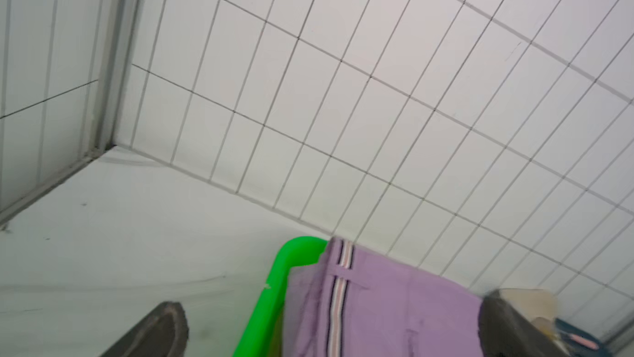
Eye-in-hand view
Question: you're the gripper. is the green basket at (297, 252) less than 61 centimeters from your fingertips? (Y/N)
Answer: Y

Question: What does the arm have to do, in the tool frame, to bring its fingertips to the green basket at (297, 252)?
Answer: left: 2.1 centimeters, then down: 24.1 centimeters, then forward: 24.7 centimeters

